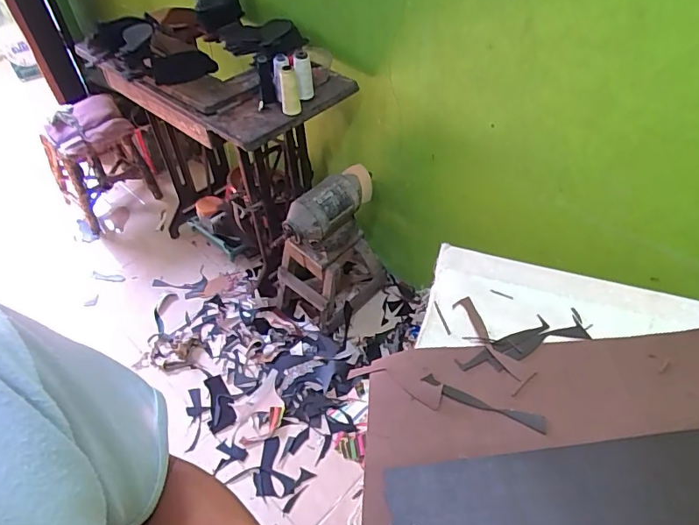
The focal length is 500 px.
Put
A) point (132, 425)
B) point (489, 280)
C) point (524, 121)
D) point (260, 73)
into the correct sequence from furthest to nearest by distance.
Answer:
point (260, 73), point (524, 121), point (489, 280), point (132, 425)

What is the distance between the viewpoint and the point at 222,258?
1.923 m

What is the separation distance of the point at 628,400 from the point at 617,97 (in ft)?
1.944

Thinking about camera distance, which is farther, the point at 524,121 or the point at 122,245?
the point at 122,245

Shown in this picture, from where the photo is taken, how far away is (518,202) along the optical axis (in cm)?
123.9

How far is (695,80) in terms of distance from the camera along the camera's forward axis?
82.3 centimetres

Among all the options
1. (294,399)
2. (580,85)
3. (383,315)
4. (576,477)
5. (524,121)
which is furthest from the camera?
(383,315)

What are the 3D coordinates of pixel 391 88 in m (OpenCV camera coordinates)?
(0.120, -0.492, 1.391)

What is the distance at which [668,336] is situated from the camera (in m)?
0.725

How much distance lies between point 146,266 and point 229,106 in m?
1.056

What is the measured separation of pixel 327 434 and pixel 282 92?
0.944 metres

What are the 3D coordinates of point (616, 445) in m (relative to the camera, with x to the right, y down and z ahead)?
(0.332, 0.228, 0.614)

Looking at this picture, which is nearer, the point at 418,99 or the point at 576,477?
the point at 576,477

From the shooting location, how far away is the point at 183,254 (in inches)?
79.77

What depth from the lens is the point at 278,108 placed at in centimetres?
126.6

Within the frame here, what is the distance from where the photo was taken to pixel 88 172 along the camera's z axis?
2.118 m

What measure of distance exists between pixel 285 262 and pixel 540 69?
946 millimetres

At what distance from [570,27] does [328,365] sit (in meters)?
1.119

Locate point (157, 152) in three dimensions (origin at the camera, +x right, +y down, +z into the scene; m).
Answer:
(-0.932, -0.531, 2.409)

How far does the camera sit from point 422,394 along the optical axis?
2.227 ft

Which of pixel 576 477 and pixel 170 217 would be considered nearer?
pixel 576 477

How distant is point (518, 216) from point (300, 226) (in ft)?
1.870

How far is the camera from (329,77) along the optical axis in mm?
1345
